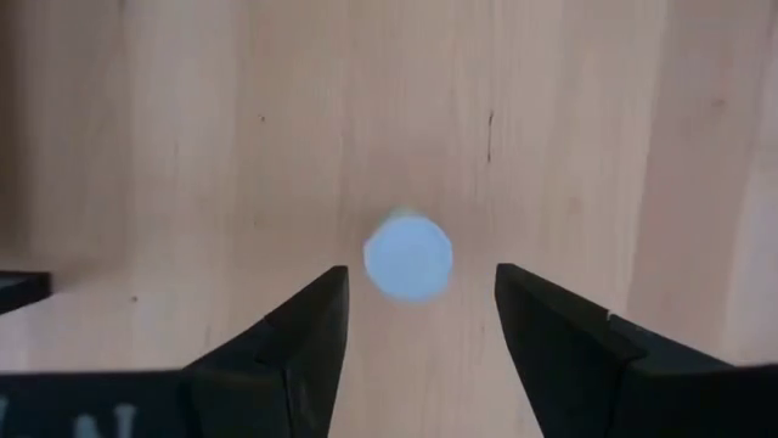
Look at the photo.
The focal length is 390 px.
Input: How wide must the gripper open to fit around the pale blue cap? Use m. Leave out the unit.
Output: 0.028
